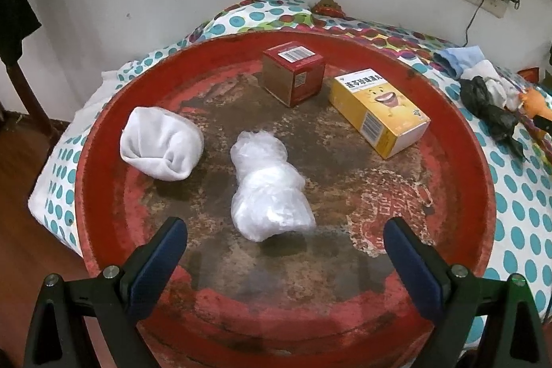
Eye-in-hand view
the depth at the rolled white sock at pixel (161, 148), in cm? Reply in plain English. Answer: The rolled white sock at pixel (161, 148) lies at roughly 14.7 cm from the camera.
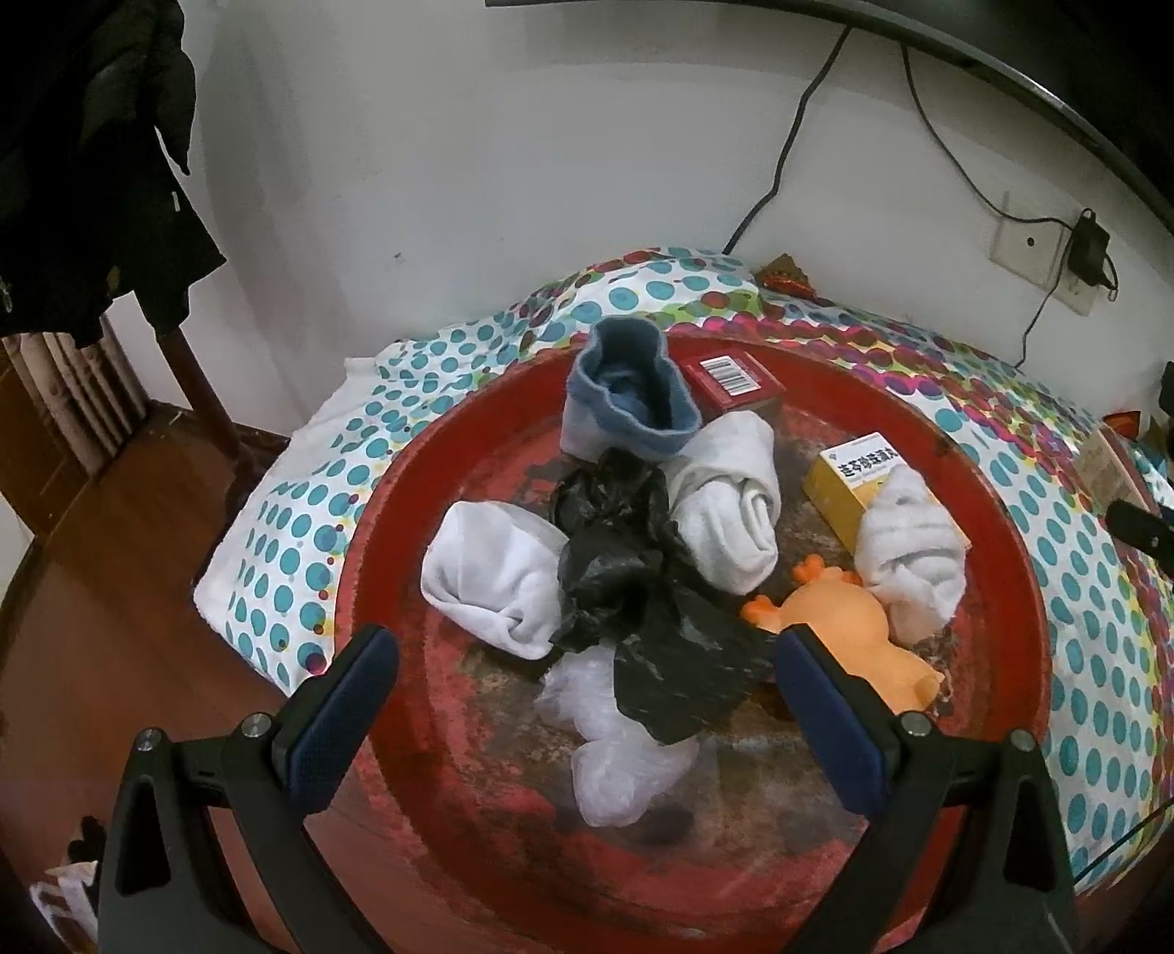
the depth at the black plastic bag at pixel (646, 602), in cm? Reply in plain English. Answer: The black plastic bag at pixel (646, 602) lies at roughly 13.9 cm from the camera.
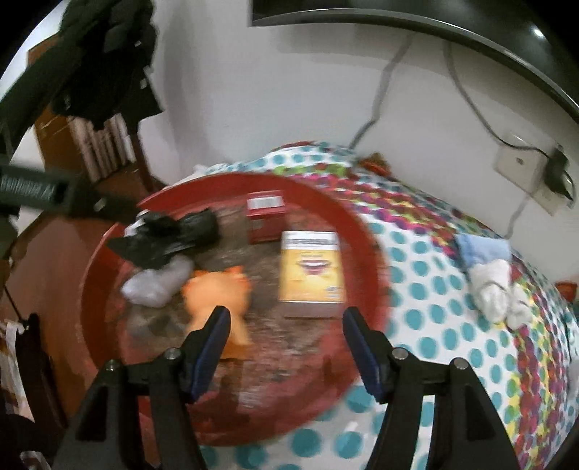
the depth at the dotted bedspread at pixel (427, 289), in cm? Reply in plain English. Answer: The dotted bedspread at pixel (427, 289) lies at roughly 21.7 cm from the camera.
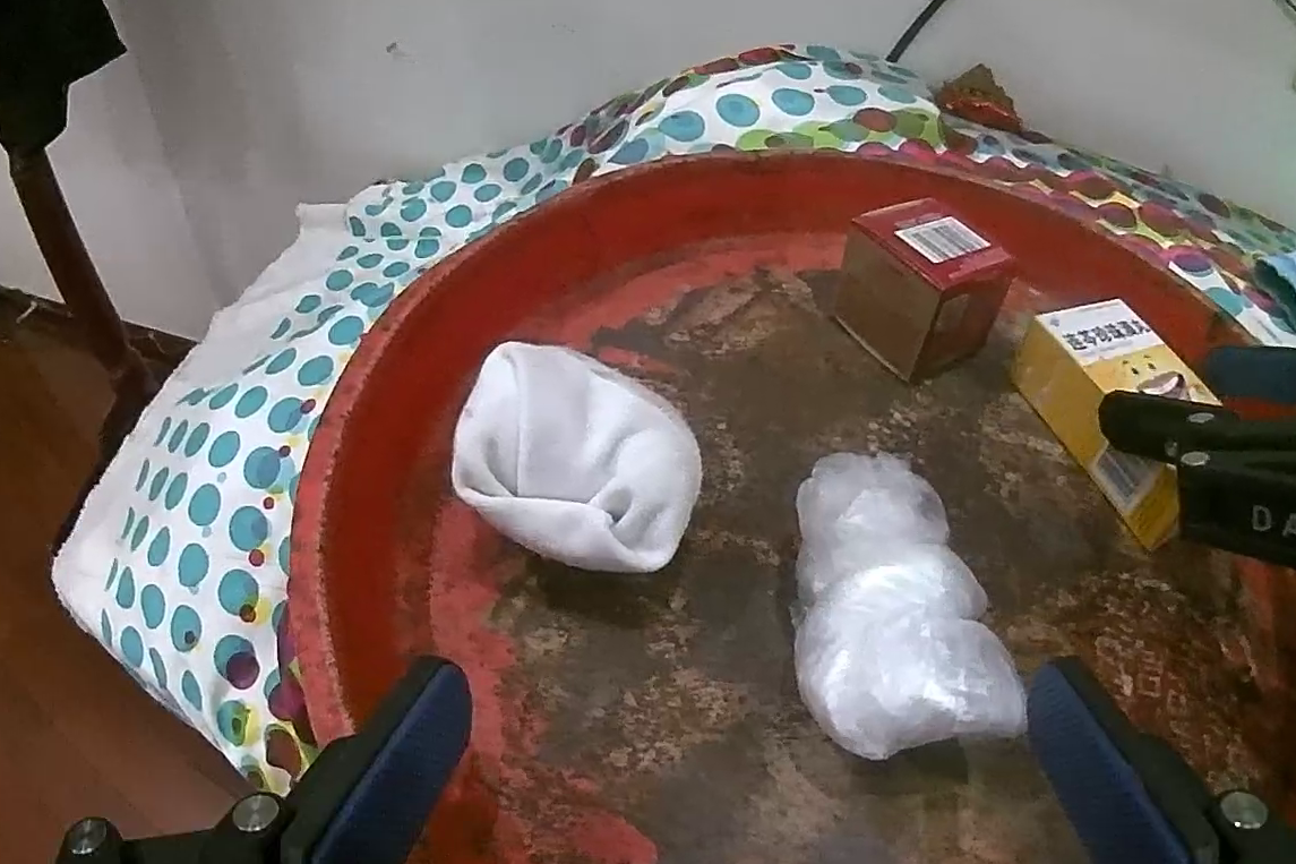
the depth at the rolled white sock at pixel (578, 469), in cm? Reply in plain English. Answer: The rolled white sock at pixel (578, 469) lies at roughly 15.2 cm from the camera.
